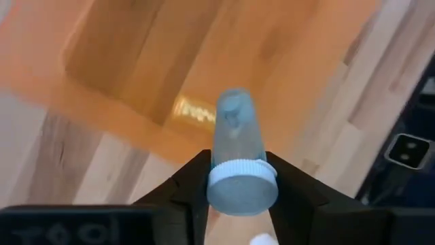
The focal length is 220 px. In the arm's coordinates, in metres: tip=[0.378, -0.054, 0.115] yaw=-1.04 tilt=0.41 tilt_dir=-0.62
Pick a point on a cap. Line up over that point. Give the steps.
Cap: at (242, 185)
Spot straight below the gripper: (186, 123)
Offset right in the picture ≈ -0.013 m (measured in the arm's xy plane; from this camera angle, the point appears right of the landing spot)
Offset up in the picture ≈ 0.003 m
Picture right, in the arm's axes = (cos(yaw), sin(yaw)) = (cos(-1.04), sin(-1.04)) = (0.506, -0.862)
Picture up, in the arm's axes = (-sin(yaw), cos(yaw)) = (0.862, 0.506)
Move = offset right · picture right + offset up · picture up = -0.013 · (0.506, -0.862) + 0.003 · (0.862, 0.506) = (-0.004, 0.013) m
New position = tip + move = (0.378, -0.054) + (-0.004, 0.013) = (0.374, -0.041) m
Distance to move = √((-0.004)² + 0.013²) = 0.014 m
Lined up before moving (within 0.02 m)? 0.014 < 0.02, so yes
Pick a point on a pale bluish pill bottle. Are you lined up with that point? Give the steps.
Pale bluish pill bottle: at (236, 138)
Spot straight below the gripper: (186, 123)
Offset right in the picture ≈ -0.009 m (measured in the arm's xy plane; from this camera angle, the point appears right of the landing spot)
Offset up in the picture ≈ 0.017 m (measured in the arm's xy plane; from this camera angle, the point appears below the landing spot)
Picture right, in the arm's axes = (cos(yaw), sin(yaw)) = (cos(-1.04), sin(-1.04)) = (0.506, -0.862)
Picture up, in the arm's axes = (-sin(yaw), cos(yaw)) = (0.862, 0.506)
Move = offset right · picture right + offset up · picture up = -0.009 · (0.506, -0.862) + 0.017 · (0.862, 0.506) = (0.010, 0.016) m
New position = tip + move = (0.378, -0.054) + (0.010, 0.016) = (0.388, -0.038) m
Distance to move = √(0.010² + 0.016²) = 0.019 m
Lined up (within 0.02 m)? 0.019 < 0.02, so yes
